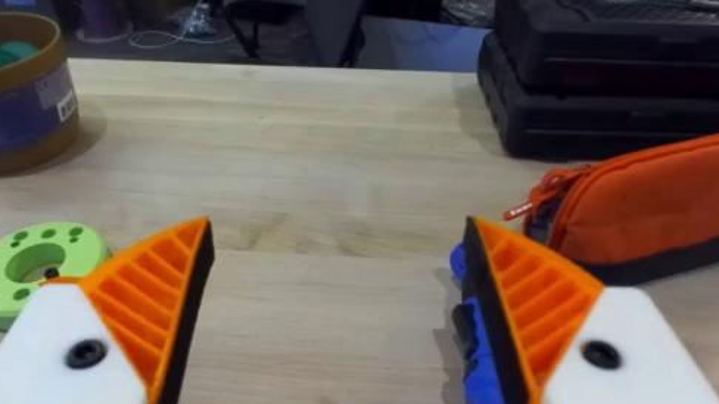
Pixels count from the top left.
Input: Range to pixel (x=245, y=291), in inches? Digits only.
Output: 14.6
Input: camera distance: pixel (x=641, y=201) less than pixel (x=34, y=388)? Write 1 for yes and 0 for no.
Output: 0
Input: Okay, how far behind pixel (x=451, y=331) does pixel (x=137, y=168) sit, in inches? Digits only.
Output: 4.9
Input: If you measured straight from pixel (x=34, y=388) to pixel (x=341, y=120) with a ruler, what would you get, in inches? Digits only.
Output: 18.2
Input: Pixel (x=507, y=58) is how far from the camera, in inches? Digits only.
Output: 20.8
Input: Can you tell if pixel (x=341, y=120) is more than 10 inches away from the camera? Write 1 for yes and 0 for no.
Output: 1
Input: How far is pixel (x=245, y=291) to pixel (x=641, y=201), in inches? Digits only.
Output: 10.5
